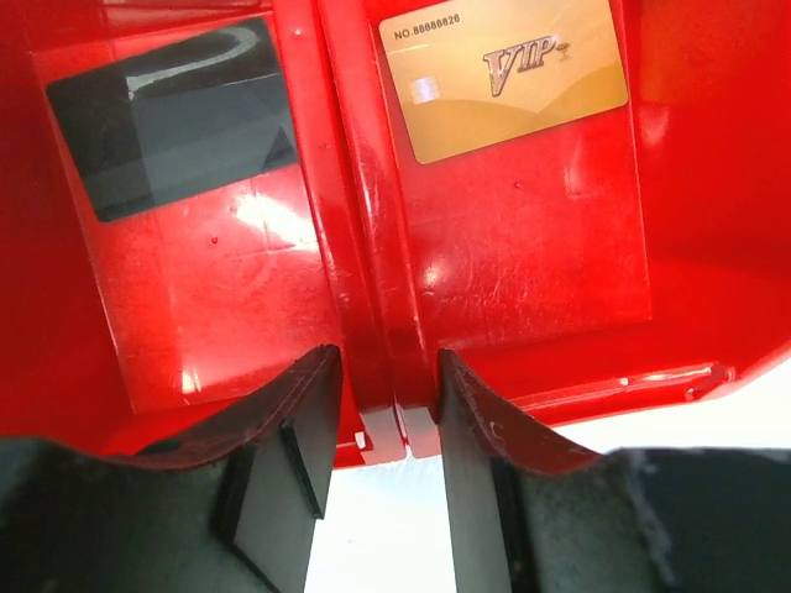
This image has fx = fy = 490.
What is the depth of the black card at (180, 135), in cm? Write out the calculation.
True size ≈ 5.4 cm
Endpoints: (153, 50), (199, 193)
Apparent size = √((199 - 153)² + (193 - 50)²) = 150 px
Distance = focal length × true size / apparent size = 490 × 5.4 / 150 = 17.6 cm
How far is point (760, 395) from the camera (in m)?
0.209
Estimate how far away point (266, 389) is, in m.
0.105
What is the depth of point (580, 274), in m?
0.199
